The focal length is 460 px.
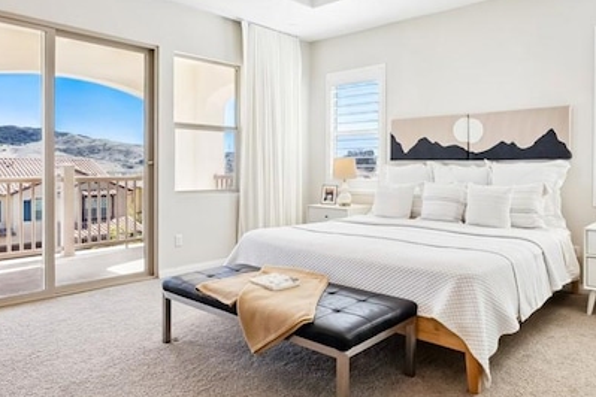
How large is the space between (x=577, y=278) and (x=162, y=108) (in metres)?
4.11

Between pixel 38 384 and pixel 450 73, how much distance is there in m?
4.21

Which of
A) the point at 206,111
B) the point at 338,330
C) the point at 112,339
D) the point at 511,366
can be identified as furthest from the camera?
the point at 206,111

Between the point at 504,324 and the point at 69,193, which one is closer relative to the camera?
the point at 504,324

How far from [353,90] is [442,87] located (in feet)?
4.01

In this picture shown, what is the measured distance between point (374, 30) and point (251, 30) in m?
1.41

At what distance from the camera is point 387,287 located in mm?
2487

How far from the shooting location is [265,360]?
2.60 m

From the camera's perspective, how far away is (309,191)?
604 centimetres

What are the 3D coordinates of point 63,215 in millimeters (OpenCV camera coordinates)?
(-2519, 181, 5231)

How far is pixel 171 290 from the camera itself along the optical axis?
9.41 feet

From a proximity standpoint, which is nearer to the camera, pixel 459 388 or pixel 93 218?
pixel 459 388

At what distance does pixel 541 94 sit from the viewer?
3923 mm

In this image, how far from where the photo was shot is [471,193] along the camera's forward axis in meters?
3.63

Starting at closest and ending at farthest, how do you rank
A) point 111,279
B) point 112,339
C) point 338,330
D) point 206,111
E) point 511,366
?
point 338,330 → point 511,366 → point 112,339 → point 111,279 → point 206,111

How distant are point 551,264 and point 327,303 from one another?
1715 mm

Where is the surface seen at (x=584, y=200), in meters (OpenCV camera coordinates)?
(2.46, 0.02, 3.70)

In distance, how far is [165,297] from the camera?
116 inches

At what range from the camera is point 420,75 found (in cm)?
482

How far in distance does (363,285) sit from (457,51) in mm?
3027

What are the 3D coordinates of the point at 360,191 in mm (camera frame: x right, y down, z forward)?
(765, -83, 5393)

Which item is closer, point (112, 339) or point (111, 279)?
point (112, 339)

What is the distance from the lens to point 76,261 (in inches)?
205
